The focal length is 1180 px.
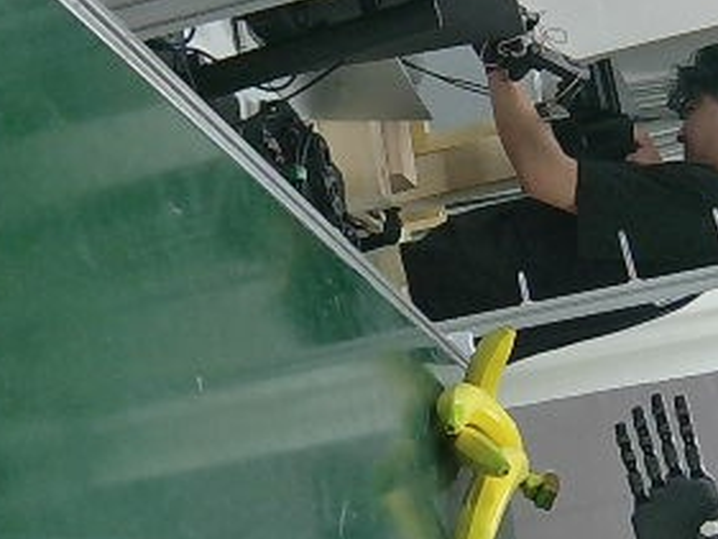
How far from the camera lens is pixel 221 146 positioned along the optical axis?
680 millimetres

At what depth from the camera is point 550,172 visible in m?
2.019

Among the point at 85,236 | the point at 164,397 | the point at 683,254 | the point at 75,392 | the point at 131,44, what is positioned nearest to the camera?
the point at 75,392

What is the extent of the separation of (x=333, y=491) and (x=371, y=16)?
72.6 centimetres

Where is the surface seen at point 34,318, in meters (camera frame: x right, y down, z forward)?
(-0.115, 0.018, 0.423)

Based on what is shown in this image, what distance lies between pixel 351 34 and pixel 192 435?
878mm

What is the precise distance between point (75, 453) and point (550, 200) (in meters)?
1.655

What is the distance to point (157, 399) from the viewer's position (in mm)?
513

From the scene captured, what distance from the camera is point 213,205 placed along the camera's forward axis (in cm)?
64.2

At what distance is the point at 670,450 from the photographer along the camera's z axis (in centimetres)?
143.3

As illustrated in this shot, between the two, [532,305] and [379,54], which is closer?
[379,54]

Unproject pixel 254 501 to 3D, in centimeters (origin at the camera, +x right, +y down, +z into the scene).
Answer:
(-5.4, 12.1, 60.9)

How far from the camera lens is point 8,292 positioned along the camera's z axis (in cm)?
41.1

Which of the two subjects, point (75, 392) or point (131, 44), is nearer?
point (75, 392)

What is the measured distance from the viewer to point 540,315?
6.104 feet

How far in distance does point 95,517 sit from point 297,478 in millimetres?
266

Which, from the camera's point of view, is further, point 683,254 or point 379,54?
point 683,254

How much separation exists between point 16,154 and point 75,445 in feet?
0.354

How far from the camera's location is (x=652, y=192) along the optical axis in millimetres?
1970

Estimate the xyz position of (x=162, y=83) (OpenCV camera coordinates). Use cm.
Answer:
(-9.8, -9.3, 60.6)

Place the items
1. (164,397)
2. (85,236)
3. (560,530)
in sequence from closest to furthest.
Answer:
(85,236) → (164,397) → (560,530)

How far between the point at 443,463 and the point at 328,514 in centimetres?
43.8

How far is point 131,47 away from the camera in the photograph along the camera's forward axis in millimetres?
571
